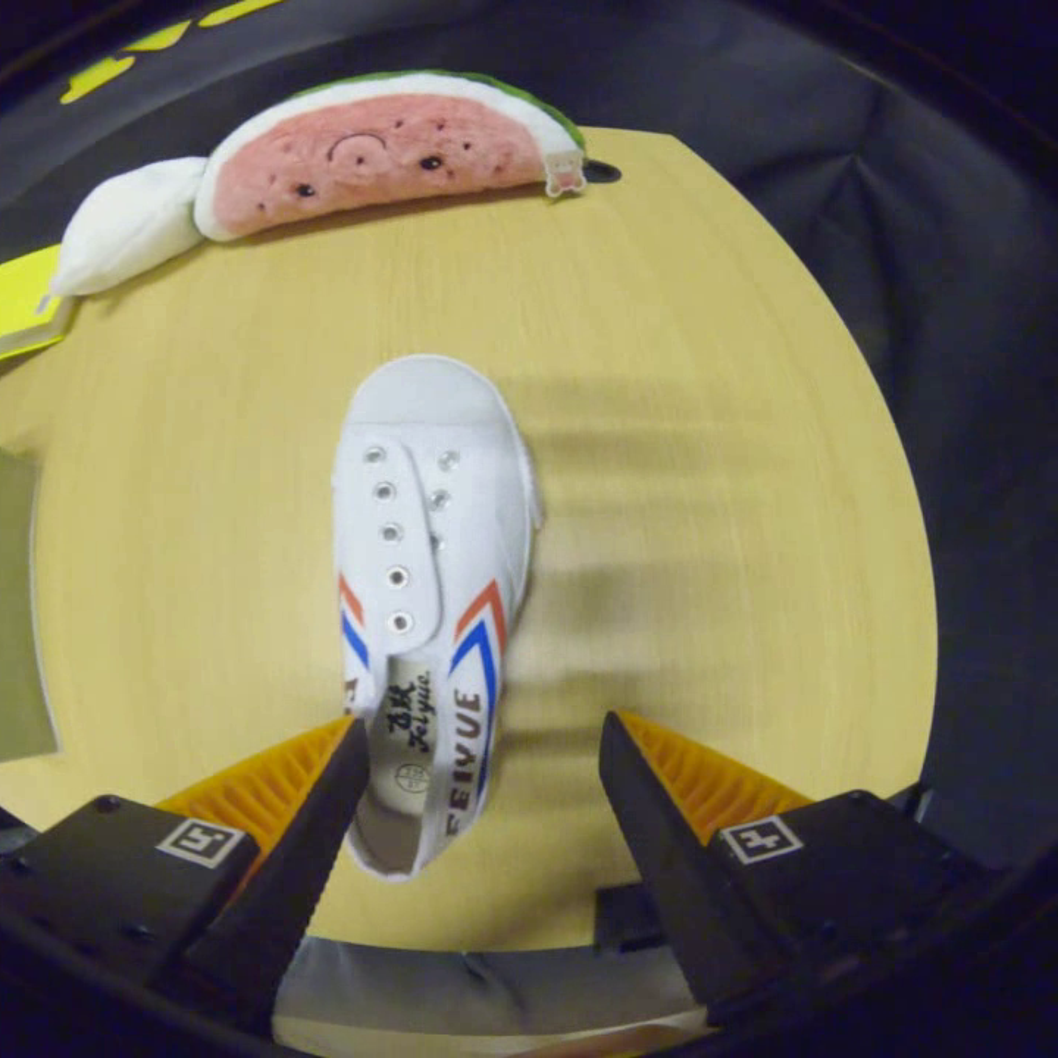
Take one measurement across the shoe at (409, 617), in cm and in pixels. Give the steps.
Physical span ≈ 6.4 cm
Edges: (341, 620), (515, 613)
Span in the image = √((515 − 341)² + (620 − 613)²) = 174 px
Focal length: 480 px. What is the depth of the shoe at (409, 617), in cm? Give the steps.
Distance = focal length × physical span / span in the image = 480 × 6.4 / 174 = 17.7 cm
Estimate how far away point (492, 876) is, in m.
0.165
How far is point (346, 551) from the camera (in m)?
0.171
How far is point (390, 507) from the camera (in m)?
0.171
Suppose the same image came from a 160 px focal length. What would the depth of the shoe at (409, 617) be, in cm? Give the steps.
Distance = focal length × physical span / span in the image = 160 × 6.4 / 174 = 5.9 cm
